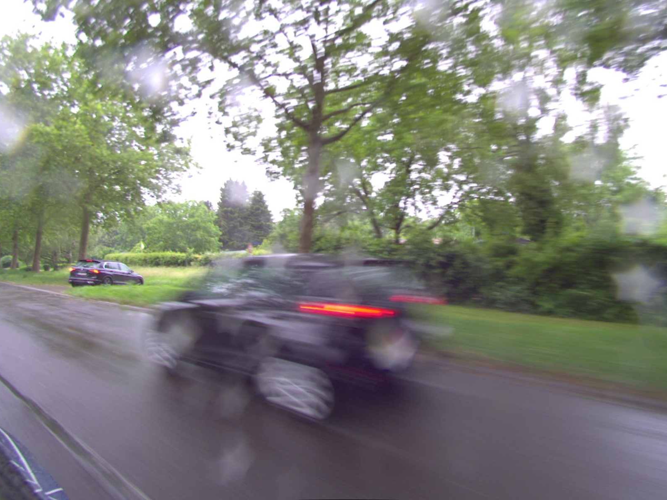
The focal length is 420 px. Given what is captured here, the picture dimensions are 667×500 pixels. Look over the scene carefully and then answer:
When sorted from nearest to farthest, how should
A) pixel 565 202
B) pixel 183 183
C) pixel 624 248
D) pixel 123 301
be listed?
pixel 123 301
pixel 624 248
pixel 565 202
pixel 183 183

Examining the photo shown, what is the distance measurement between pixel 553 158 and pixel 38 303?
65.1ft

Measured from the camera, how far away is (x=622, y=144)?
17.6m

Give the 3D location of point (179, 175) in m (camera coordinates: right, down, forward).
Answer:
(-11.94, -5.66, 32.90)

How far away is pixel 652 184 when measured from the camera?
85.9ft

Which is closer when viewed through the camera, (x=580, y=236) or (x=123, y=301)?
(x=123, y=301)

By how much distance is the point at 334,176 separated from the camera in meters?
20.1

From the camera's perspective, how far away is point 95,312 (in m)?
12.0

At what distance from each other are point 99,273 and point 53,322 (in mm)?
13182

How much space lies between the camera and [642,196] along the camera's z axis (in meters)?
25.0

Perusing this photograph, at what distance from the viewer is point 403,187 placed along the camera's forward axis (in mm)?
23019

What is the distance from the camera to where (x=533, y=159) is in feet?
53.7

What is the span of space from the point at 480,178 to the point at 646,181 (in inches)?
514

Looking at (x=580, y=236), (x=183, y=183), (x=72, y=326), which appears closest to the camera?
(x=72, y=326)

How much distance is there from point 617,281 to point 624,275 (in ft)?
1.00

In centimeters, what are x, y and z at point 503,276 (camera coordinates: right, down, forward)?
(763, 114, 1832)

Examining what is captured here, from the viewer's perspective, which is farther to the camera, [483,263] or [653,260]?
[483,263]

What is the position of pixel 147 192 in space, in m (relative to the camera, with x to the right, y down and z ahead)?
(-13.52, -4.07, 30.91)

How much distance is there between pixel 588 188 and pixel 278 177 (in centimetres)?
1233

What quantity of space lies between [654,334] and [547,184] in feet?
42.1

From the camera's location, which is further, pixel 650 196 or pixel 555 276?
pixel 650 196

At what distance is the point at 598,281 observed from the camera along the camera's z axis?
15.5 meters

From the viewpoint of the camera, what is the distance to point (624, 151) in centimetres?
1682
